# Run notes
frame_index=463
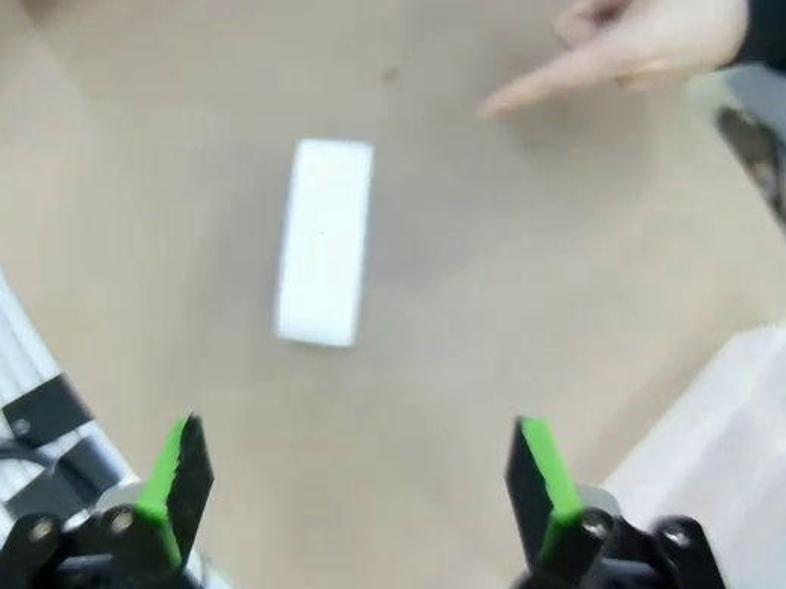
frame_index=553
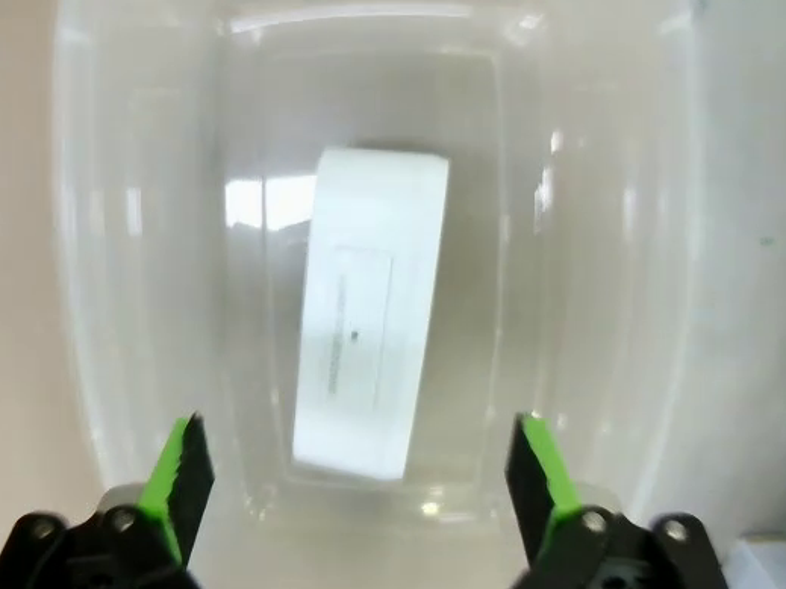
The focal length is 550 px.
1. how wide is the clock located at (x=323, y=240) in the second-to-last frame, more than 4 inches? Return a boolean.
false
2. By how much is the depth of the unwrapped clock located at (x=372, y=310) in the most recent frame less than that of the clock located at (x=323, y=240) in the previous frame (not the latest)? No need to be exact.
5 inches
